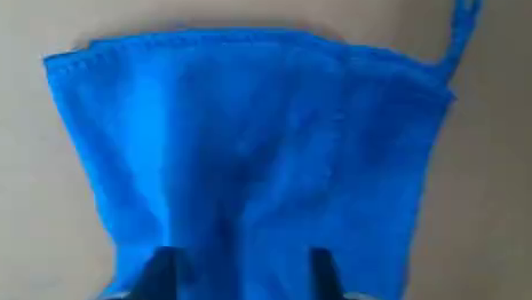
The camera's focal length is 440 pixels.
In the gripper's forward direction, the gap from the tips to the cloth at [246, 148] measures 2.4 centimeters.
The vertical component of the cloth's offset from the gripper axis, in the wrist image, is 3.7 centimeters up.
